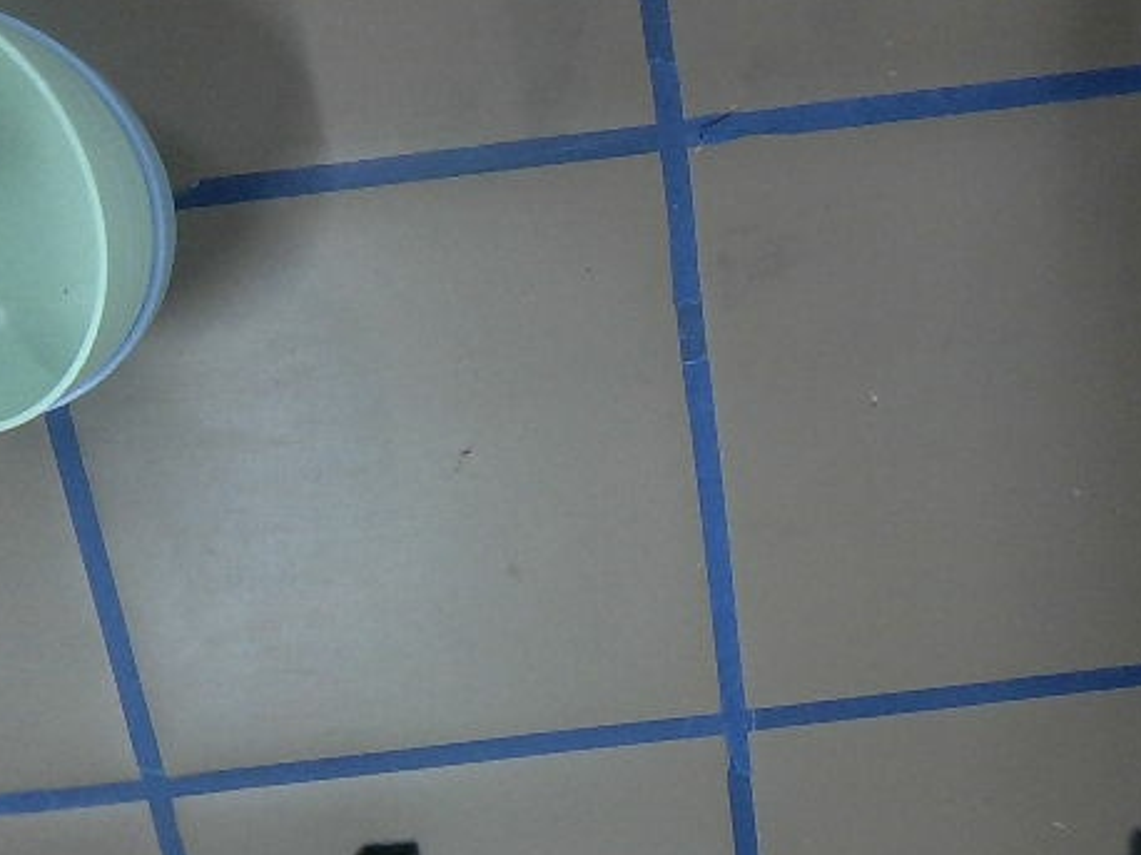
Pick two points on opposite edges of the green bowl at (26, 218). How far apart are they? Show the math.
Actual size ≈ 12.6 cm
Edge pixels: (26, 26), (26, 420)
Size in pixels = 420 - 26 = 394 px
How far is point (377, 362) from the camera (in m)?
0.447
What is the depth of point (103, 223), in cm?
34.5
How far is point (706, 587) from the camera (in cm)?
47.4
